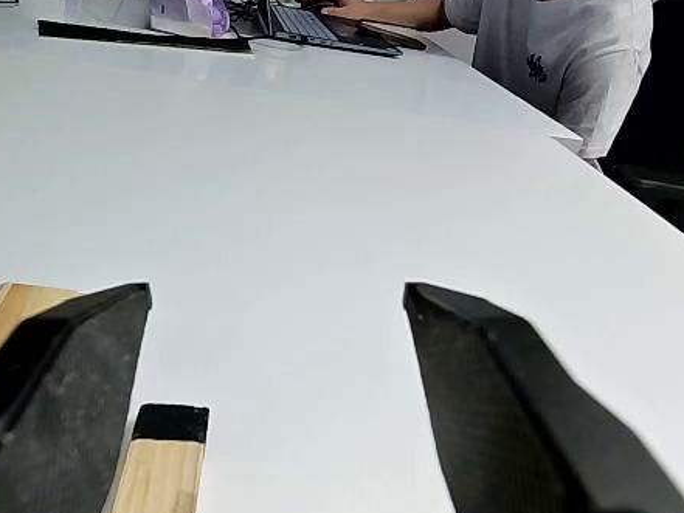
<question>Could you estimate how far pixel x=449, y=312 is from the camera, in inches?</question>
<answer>I'd estimate 3.2 inches.</answer>
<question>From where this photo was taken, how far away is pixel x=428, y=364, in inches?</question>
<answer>Pixel x=428, y=364 sits about 3.5 inches away.</answer>
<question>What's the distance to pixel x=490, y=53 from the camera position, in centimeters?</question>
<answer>95.3 centimeters or so.</answer>
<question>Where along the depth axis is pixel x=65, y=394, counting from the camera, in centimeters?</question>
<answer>Maybe 6.3 centimeters.</answer>
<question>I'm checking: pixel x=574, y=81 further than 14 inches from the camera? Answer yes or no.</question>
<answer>Yes</answer>
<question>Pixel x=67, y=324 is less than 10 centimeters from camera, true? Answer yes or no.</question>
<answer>Yes</answer>
